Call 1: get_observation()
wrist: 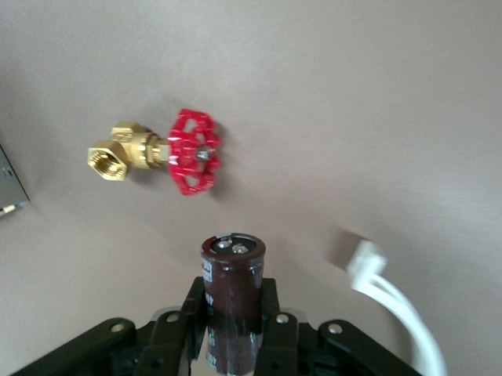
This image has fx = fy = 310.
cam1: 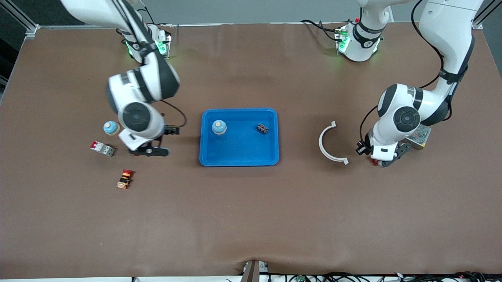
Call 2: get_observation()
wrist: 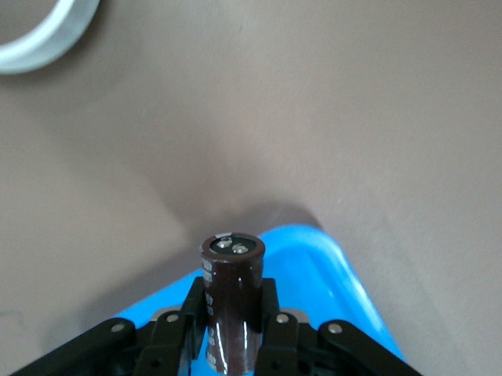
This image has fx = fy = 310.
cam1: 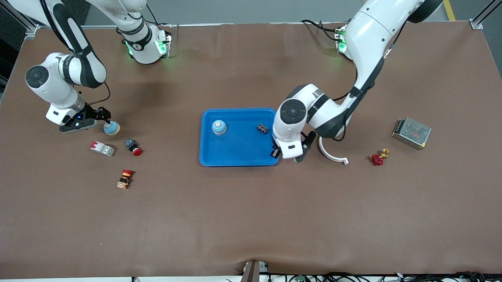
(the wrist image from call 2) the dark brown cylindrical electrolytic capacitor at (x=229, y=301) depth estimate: 13.2 cm
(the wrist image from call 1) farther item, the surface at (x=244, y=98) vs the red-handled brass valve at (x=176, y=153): the surface at (x=244, y=98)
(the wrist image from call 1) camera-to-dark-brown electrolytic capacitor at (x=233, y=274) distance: 12.5 cm
